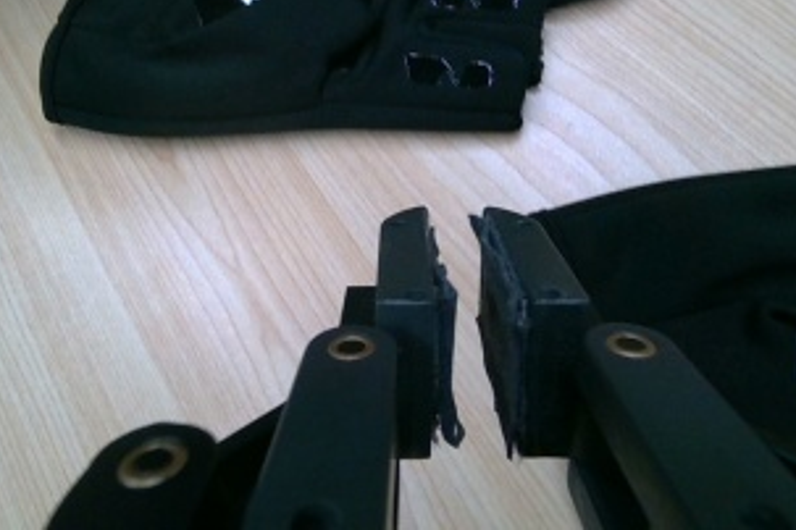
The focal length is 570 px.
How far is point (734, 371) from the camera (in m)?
0.147
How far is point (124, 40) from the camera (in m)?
0.215
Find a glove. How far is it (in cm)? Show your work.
Position in the image: (355, 22)
Opposite edges: (58, 21), (541, 16)
Size in the image = √((541 - 58)² + (21 - 16)²) = 483 px
Actual size ≈ 18.2 cm
Depth = focal length × actual size / size in the image = 570 × 18.2 / 483 = 21.5 cm
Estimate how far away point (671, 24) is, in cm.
20.2
